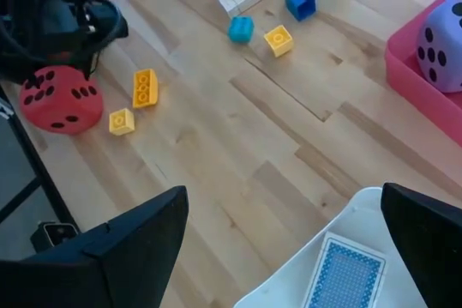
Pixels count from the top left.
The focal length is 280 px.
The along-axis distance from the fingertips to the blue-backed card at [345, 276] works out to 0.119 meters.
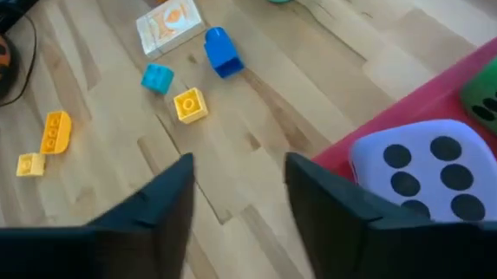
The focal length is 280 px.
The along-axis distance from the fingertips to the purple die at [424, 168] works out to 0.068 meters.
